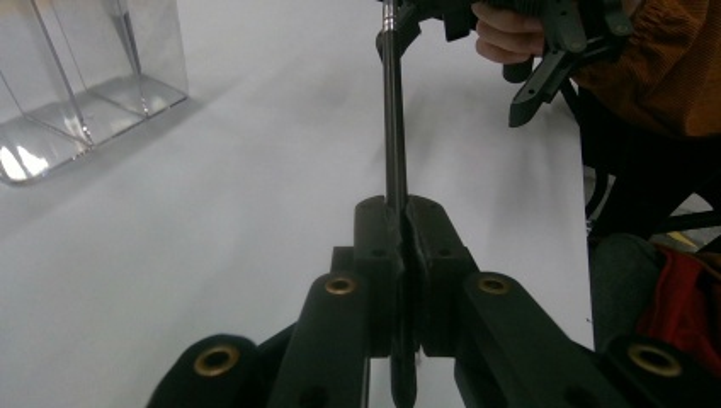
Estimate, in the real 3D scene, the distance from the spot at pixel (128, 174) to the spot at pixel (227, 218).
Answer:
7 cm.
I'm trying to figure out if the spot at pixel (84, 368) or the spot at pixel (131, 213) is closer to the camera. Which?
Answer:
The spot at pixel (84, 368).
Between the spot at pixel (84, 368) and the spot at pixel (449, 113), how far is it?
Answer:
31 cm.
